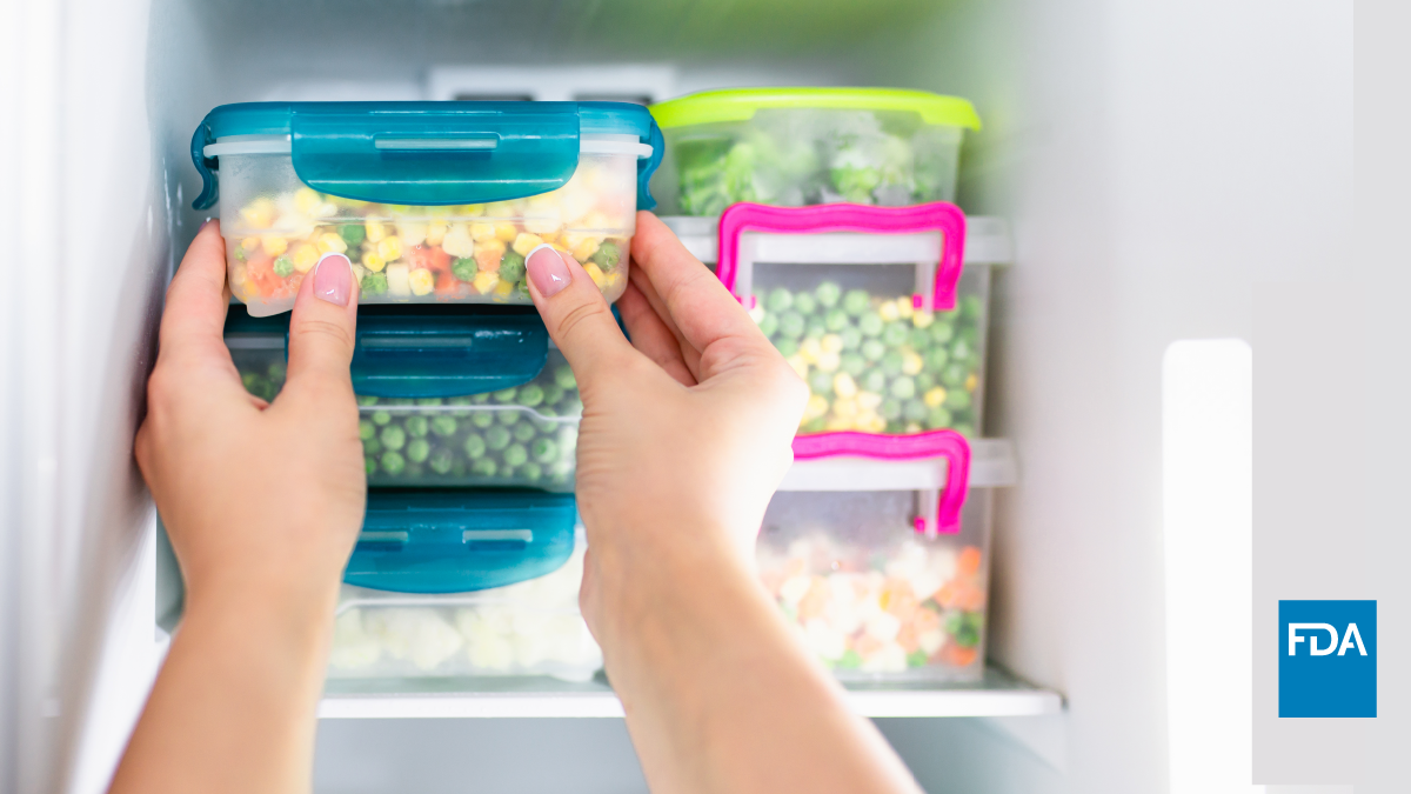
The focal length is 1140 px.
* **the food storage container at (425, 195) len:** 6.4 in
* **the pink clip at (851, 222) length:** 3.9 in
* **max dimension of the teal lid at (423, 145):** 6.6 in
